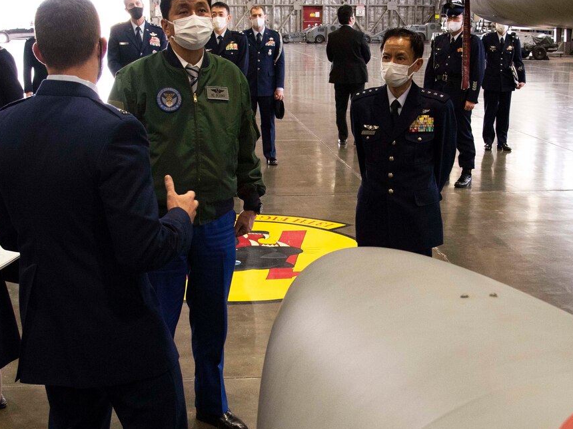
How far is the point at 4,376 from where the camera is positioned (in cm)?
478

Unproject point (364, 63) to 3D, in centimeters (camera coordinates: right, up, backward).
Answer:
(110, 216, -1191)

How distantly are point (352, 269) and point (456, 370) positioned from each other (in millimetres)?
844

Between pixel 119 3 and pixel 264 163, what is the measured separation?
35.2 m

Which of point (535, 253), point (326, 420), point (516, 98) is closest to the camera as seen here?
point (326, 420)

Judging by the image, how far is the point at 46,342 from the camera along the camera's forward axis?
2408mm

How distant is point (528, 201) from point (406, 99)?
16.4 feet

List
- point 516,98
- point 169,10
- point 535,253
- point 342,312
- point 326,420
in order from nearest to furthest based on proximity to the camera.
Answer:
point 326,420 → point 342,312 → point 169,10 → point 535,253 → point 516,98

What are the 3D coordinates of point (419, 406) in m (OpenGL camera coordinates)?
(0.25, -0.36, -1.52)

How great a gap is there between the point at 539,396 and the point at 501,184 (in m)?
9.09

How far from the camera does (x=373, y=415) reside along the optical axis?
158 cm

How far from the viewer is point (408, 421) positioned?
150 centimetres

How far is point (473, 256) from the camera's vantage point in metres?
7.15

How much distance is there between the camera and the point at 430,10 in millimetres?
46700

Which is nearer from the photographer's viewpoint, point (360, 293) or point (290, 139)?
point (360, 293)

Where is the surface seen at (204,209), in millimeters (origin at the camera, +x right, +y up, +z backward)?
(-368, 19, -3662)

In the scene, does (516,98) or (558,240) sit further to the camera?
(516,98)

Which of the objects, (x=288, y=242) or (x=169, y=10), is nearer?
(x=169, y=10)

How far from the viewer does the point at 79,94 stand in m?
2.42

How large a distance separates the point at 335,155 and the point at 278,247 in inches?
185

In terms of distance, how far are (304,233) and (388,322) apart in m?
5.86

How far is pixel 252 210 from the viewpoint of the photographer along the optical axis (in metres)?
3.84

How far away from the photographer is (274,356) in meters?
2.20
